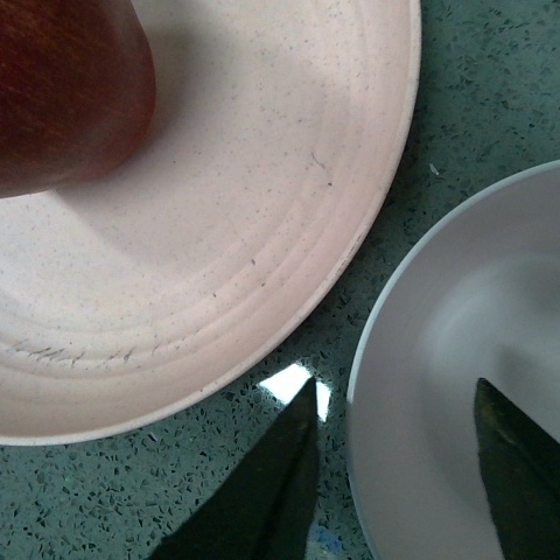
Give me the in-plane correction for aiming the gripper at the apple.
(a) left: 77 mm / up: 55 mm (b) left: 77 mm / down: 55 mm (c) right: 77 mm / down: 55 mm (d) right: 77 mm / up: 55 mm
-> (a)
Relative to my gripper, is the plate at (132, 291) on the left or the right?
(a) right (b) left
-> (b)
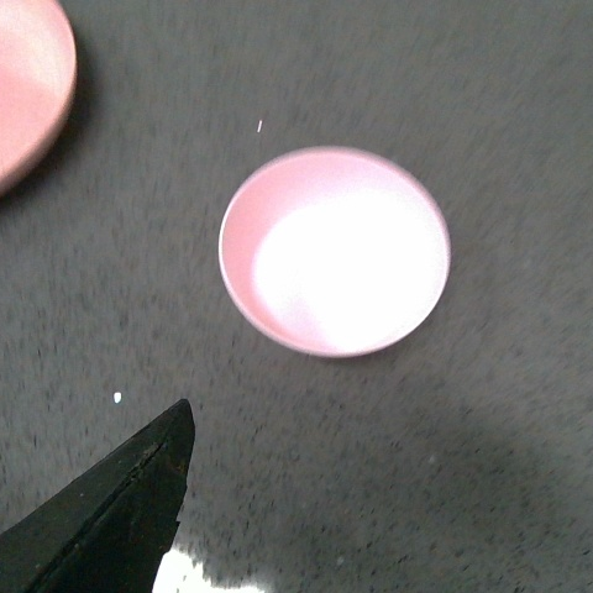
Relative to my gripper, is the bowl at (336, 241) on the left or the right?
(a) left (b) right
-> (a)
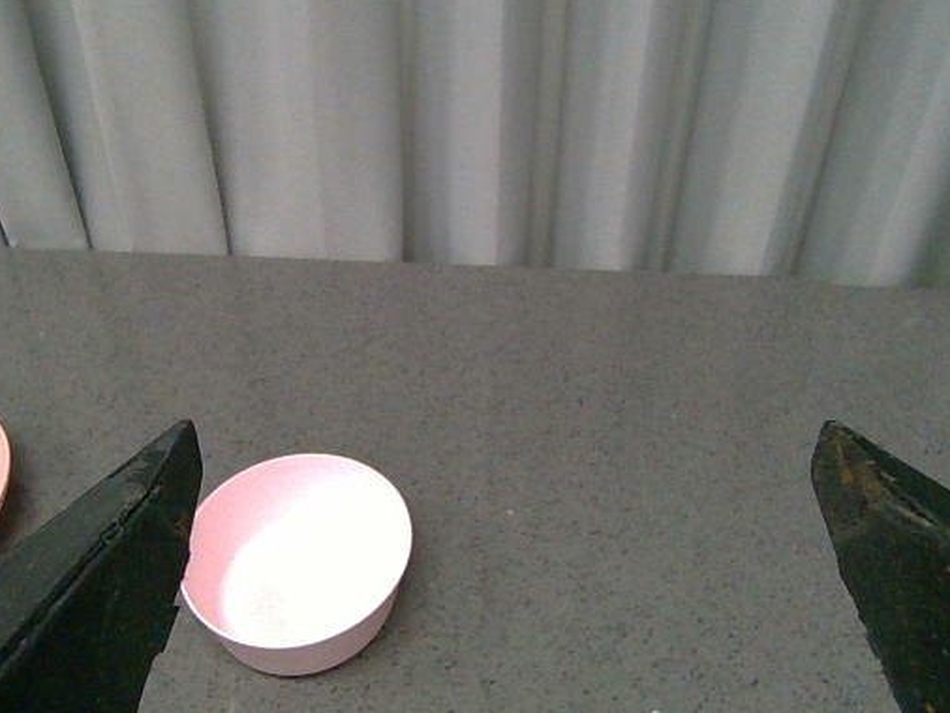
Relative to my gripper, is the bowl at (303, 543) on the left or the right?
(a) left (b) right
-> (a)
